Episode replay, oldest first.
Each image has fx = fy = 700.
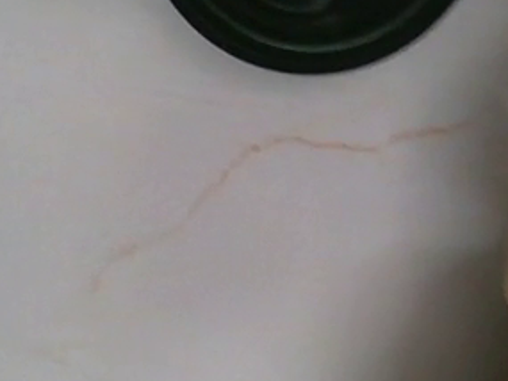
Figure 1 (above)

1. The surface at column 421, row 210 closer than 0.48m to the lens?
Yes
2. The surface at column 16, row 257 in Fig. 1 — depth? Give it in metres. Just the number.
0.206
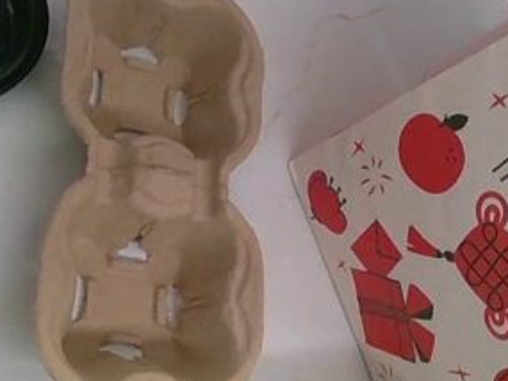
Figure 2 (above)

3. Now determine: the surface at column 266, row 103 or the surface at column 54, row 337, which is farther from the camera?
surface at column 266, row 103
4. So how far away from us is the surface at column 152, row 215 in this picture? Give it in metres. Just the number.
0.321
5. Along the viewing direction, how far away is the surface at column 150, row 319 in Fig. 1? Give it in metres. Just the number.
0.212
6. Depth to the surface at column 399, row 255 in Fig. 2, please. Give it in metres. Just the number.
0.355
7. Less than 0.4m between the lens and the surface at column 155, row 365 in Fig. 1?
Yes
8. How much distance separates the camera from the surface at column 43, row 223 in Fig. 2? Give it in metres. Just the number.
0.333
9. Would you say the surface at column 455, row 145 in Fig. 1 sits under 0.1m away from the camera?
No
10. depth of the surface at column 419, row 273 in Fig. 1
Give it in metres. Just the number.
0.221
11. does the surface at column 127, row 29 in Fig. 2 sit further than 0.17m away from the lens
Yes
